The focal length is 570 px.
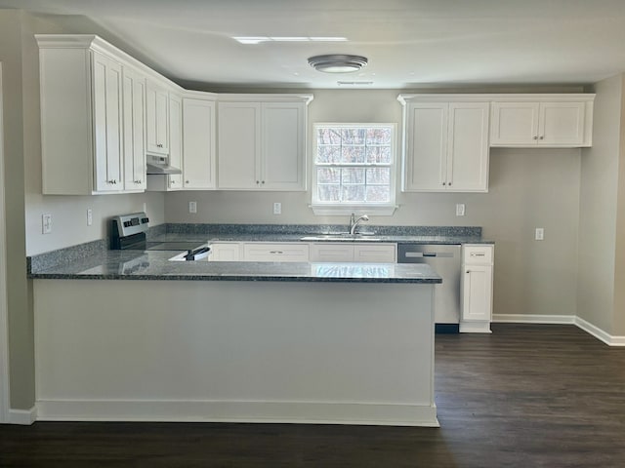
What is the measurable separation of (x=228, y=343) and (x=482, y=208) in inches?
147

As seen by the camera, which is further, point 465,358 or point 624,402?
point 465,358

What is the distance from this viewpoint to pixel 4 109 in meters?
3.31

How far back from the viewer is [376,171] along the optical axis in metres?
6.29

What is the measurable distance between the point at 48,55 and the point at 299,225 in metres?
3.38

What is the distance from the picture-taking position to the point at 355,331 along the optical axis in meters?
3.49

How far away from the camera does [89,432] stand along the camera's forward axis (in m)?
3.36

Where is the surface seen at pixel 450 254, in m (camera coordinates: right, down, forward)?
(1.38, 0.21, 5.65)

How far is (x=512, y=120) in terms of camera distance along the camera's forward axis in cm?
578

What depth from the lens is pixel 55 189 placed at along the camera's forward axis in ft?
11.5

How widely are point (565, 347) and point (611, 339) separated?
486 millimetres

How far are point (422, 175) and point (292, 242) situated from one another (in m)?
1.53

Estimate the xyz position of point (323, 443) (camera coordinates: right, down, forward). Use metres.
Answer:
(0.06, 1.20, 3.24)

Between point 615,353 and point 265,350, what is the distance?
3.40m

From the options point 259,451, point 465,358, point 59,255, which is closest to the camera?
point 259,451

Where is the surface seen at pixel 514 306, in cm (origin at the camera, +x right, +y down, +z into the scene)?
(222, 80, 624)

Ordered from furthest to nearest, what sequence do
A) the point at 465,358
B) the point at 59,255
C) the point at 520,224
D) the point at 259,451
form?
the point at 520,224 > the point at 465,358 > the point at 59,255 > the point at 259,451

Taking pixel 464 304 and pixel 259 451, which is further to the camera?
pixel 464 304

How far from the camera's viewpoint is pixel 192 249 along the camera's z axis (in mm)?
4969

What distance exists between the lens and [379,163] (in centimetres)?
626

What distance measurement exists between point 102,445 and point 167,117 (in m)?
3.00

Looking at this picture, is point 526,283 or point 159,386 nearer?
point 159,386

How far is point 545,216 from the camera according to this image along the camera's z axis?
616cm
